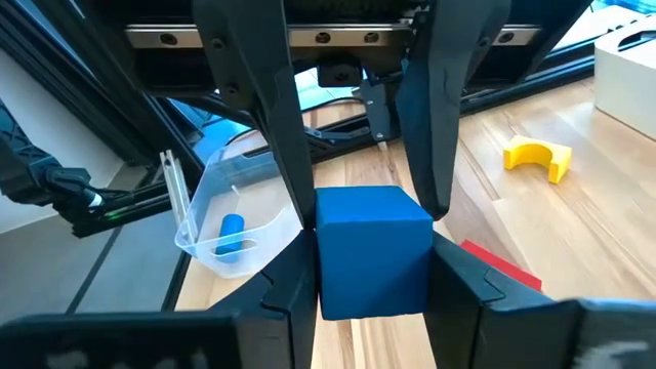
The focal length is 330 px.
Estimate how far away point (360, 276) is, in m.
0.089
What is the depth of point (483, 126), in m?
0.472
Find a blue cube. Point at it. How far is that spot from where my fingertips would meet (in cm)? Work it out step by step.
Where the fingertips would meet: at (367, 242), depth ≈ 10.9 cm
Blue cube: at (374, 226), depth ≈ 8.6 cm
Forward = object depth − fingertip depth = 8.6 − 10.9 = -2.3 cm
Right of the fingertips ≈ 0.0 cm
Down from the fingertips ≈ -0.8 cm
Total distance = √(forward² + right² + down²) = √((-2.3)² + 0.0² + (-0.8)²) = 2.4 cm
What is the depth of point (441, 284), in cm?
7.8
